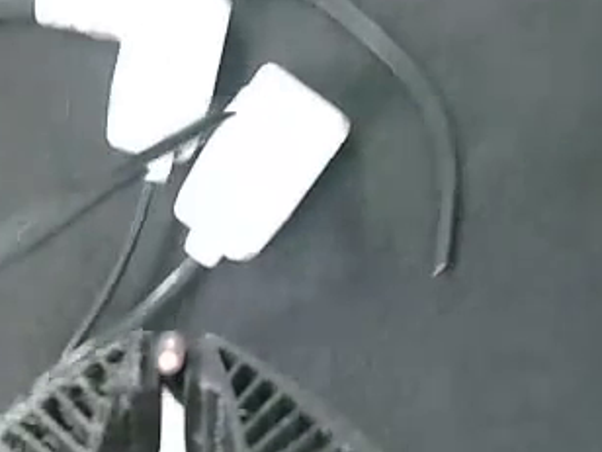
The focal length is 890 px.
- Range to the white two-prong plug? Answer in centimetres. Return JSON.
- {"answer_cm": 25.4}
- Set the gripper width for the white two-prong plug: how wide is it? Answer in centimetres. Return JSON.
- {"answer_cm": 3.3}
